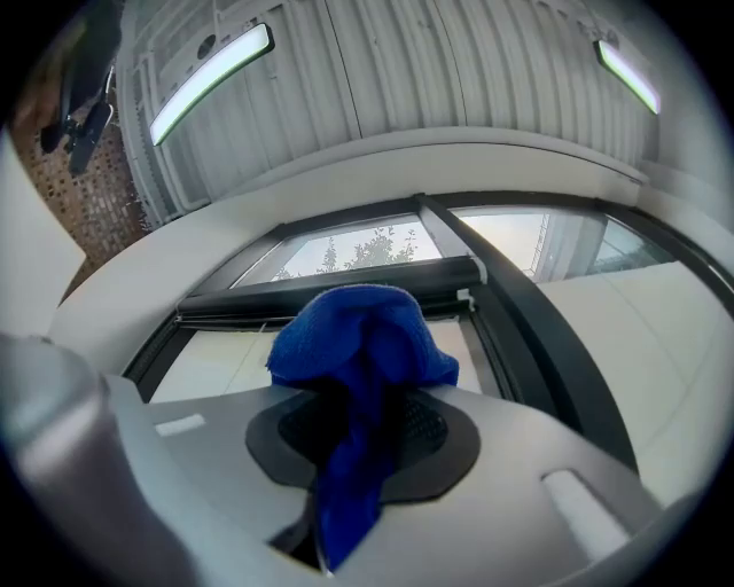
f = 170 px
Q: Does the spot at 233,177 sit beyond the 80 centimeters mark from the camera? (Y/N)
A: Y
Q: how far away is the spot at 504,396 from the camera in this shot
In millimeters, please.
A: 131 millimeters
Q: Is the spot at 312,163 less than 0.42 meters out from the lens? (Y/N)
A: N
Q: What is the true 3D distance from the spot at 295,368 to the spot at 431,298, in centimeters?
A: 21.4 centimeters
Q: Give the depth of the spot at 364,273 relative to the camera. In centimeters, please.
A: 29.7 centimeters
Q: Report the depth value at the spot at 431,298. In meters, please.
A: 0.243 meters
